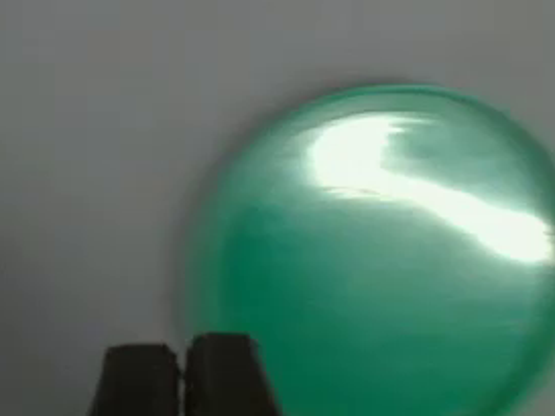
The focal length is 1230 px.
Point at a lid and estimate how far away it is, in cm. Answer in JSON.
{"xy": [389, 238], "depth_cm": 28.3}
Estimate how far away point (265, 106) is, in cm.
28.1
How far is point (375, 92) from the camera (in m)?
0.280
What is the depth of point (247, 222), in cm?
28.3
